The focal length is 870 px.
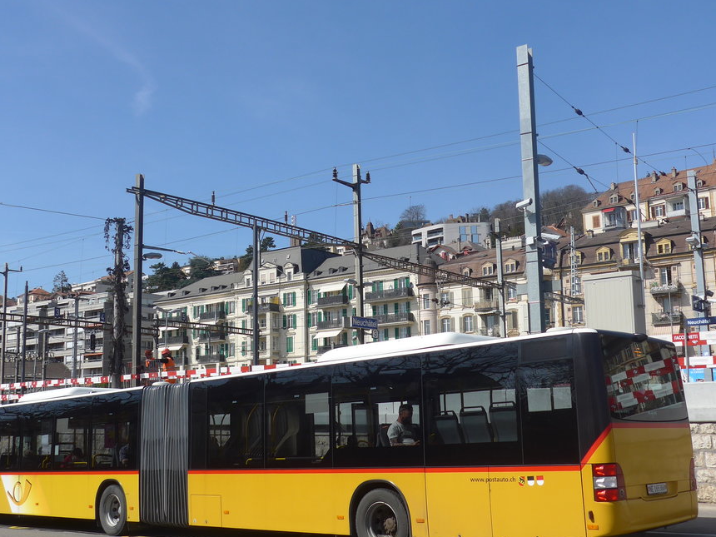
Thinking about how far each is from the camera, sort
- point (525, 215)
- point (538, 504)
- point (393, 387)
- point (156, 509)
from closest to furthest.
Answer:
1. point (538, 504)
2. point (393, 387)
3. point (156, 509)
4. point (525, 215)

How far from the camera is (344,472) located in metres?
11.9

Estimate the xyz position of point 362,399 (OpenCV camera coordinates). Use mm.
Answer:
(62, 1806, 11986)

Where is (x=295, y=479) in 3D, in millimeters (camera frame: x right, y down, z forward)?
(-918, 3087, 12619)

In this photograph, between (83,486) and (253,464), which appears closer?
(253,464)

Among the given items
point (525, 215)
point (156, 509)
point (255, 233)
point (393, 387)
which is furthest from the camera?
point (255, 233)

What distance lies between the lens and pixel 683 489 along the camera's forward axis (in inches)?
412

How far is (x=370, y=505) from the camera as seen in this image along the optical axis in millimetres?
11609

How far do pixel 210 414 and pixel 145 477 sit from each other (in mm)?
2194

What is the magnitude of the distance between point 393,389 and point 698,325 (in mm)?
24983

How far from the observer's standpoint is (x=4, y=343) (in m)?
53.5

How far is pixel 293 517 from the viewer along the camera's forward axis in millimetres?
12542

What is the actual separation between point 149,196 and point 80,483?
9.68m

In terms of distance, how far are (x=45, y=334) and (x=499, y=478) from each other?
6652 cm

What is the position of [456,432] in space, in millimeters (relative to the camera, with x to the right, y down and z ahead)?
(1224, 2039, 10803)

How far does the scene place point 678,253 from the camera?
73.5 m

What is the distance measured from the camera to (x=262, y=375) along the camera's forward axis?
535 inches

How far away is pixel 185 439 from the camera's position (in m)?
14.7

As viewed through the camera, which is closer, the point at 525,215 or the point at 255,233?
the point at 525,215

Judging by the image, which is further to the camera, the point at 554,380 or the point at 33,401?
the point at 33,401

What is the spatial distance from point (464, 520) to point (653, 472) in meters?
2.25

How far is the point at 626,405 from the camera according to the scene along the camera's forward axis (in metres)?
9.83

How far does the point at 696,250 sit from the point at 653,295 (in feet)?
145
